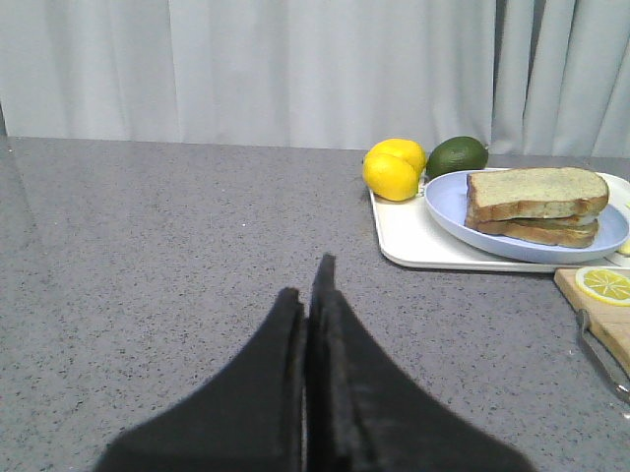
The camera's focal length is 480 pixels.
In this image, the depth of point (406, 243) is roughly 55.0 cm.
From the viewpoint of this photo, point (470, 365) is 39.0 cm away.
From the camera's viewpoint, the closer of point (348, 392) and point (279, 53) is point (348, 392).
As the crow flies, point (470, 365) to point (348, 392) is 34.9 cm.
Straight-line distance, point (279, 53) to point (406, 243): 38.6 cm.
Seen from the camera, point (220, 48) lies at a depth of 74.6 cm.
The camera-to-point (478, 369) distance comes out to 38.6 cm.
